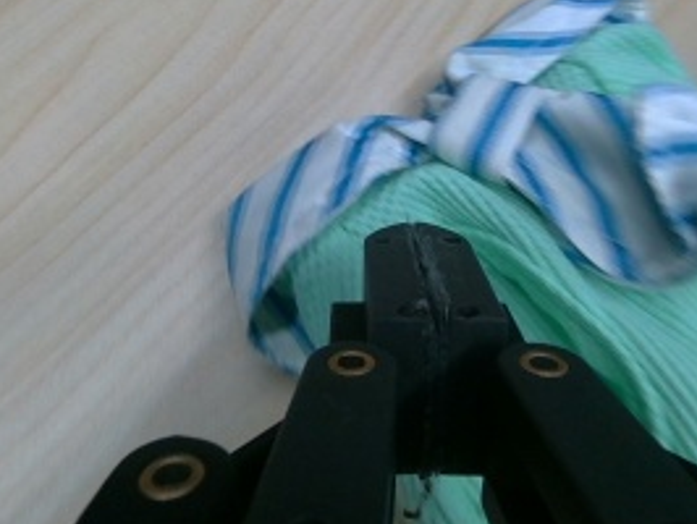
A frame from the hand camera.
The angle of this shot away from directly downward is 19 degrees.
